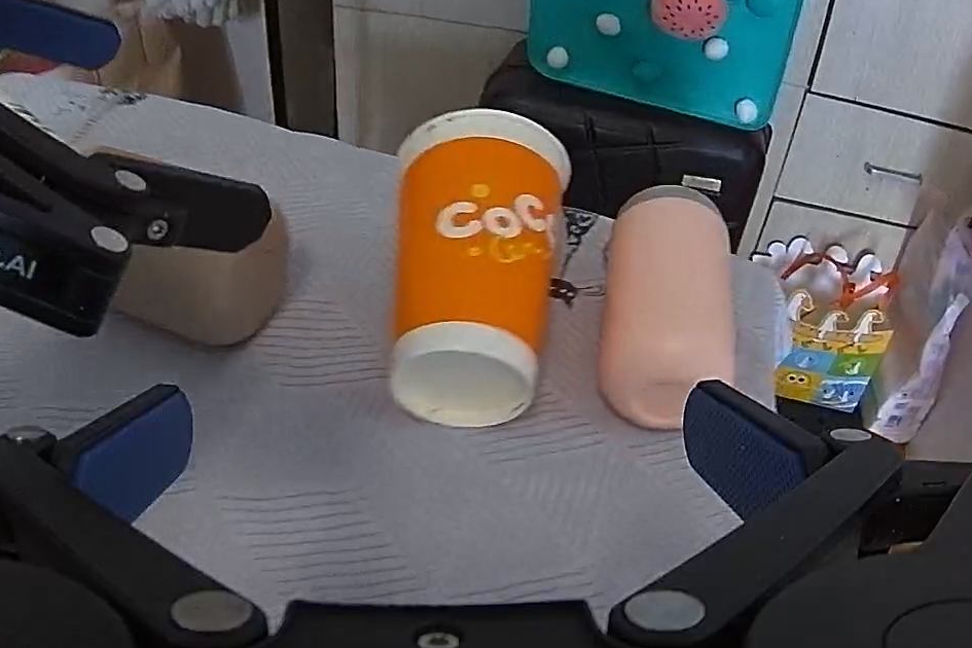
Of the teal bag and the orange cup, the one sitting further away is the teal bag.
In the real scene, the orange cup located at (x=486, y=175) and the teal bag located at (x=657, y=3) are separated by 50.0 cm, point to point.
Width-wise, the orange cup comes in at 6.7 cm.
